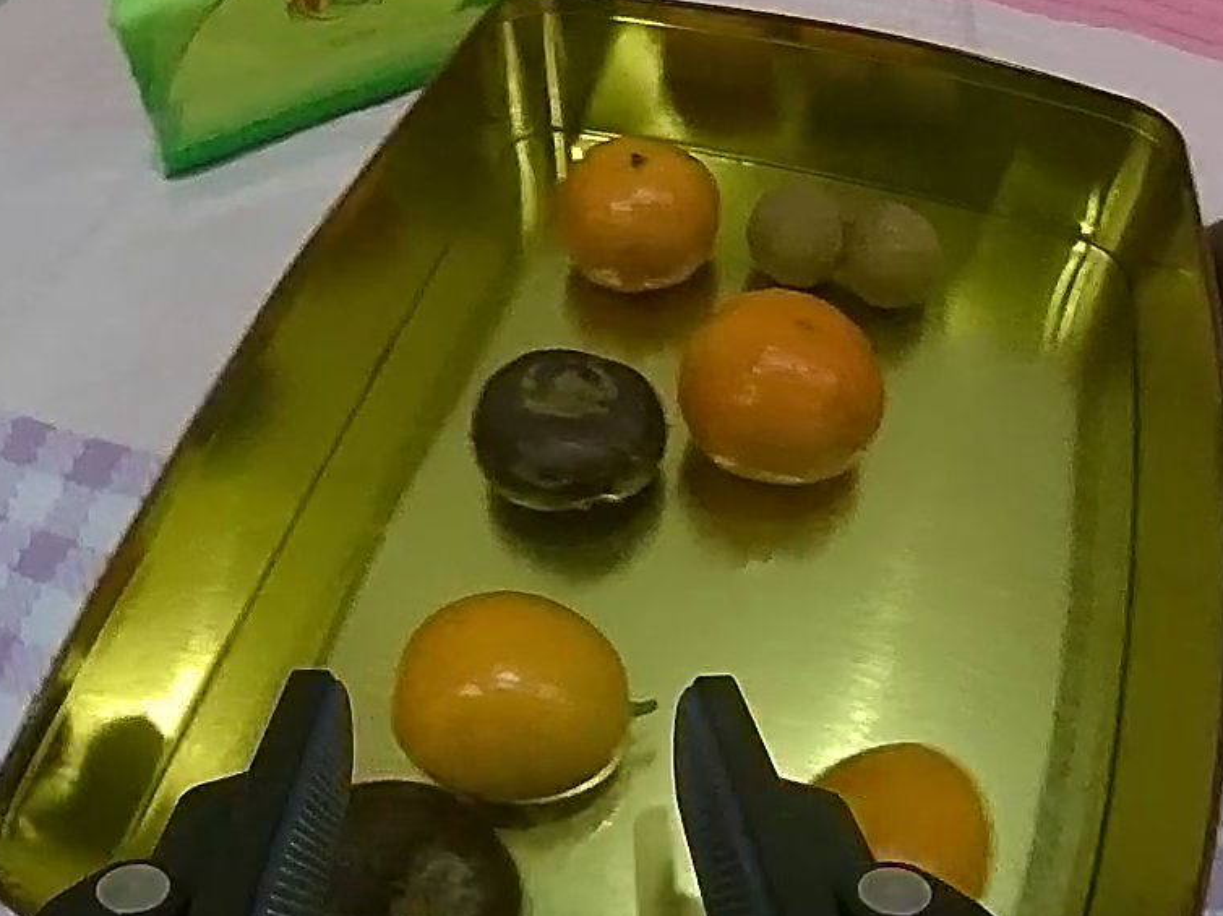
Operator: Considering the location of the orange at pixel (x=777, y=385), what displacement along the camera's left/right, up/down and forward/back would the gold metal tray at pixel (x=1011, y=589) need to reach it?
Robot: 2.1 inches left, 1.6 inches up and 0.1 inches back.
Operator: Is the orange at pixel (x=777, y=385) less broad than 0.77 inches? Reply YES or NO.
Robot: NO.
